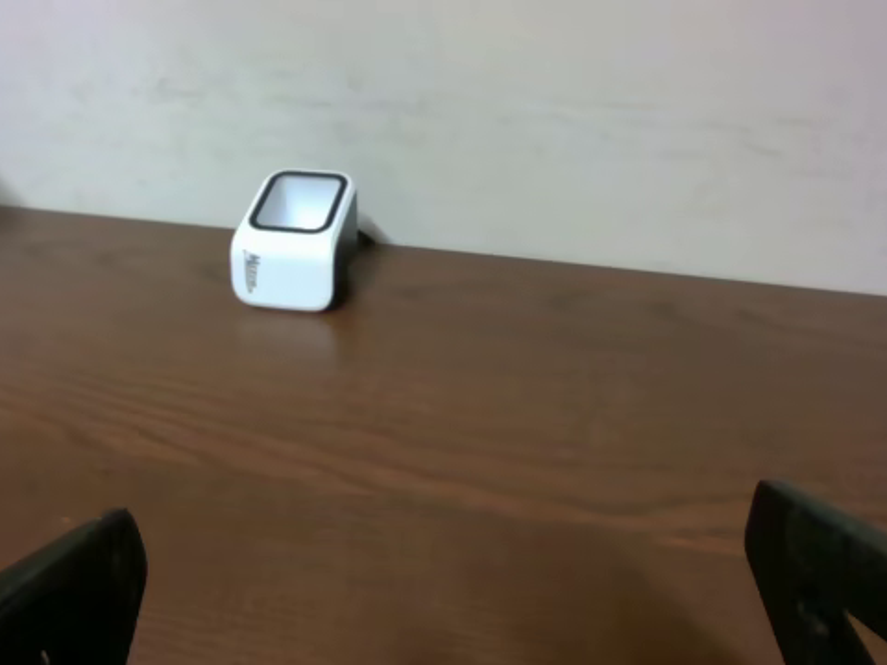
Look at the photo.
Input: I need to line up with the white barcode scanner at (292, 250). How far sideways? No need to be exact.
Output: left by 0.11 m
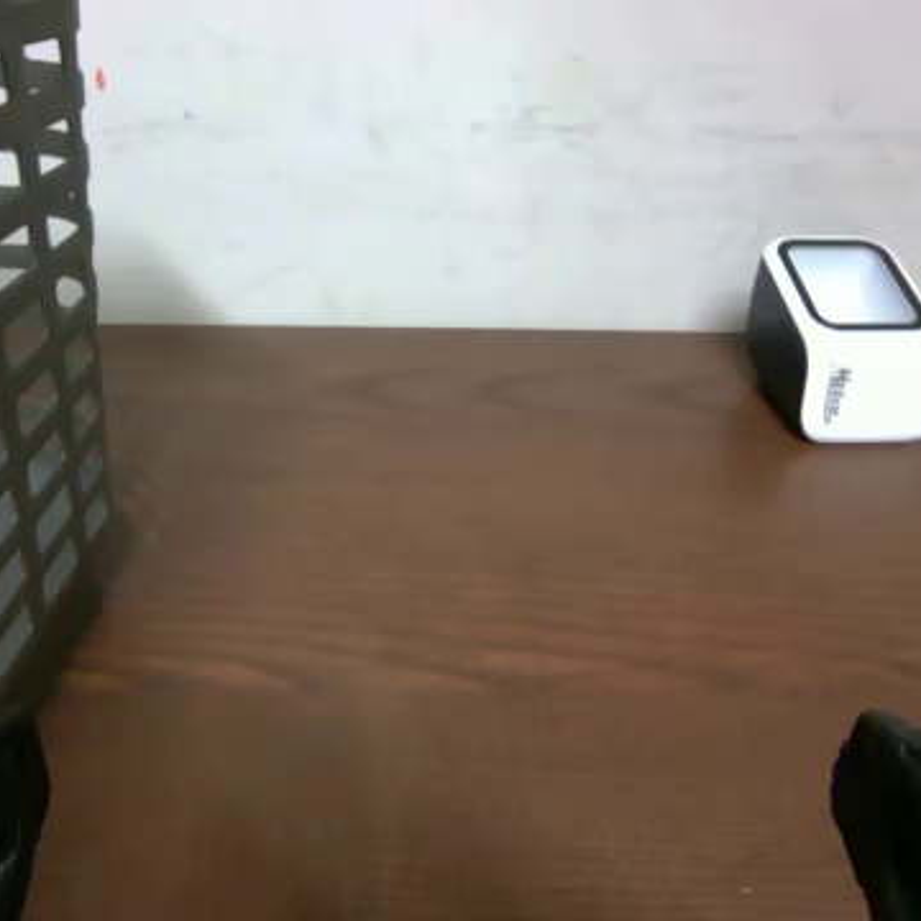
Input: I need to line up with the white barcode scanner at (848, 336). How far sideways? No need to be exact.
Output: right by 0.22 m
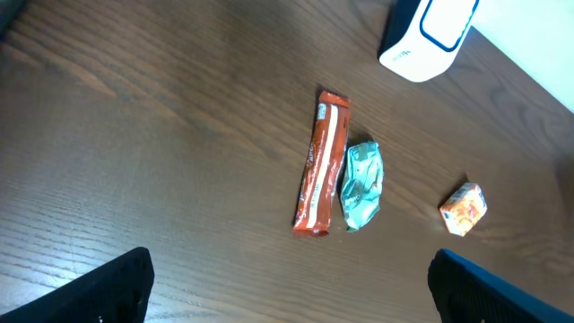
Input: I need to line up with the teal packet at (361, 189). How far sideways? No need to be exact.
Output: right by 0.09 m
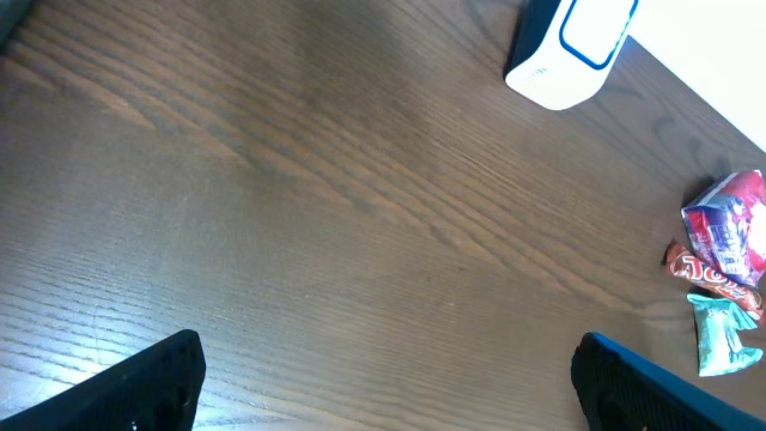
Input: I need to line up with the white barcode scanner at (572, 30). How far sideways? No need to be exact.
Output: right by 0.17 m
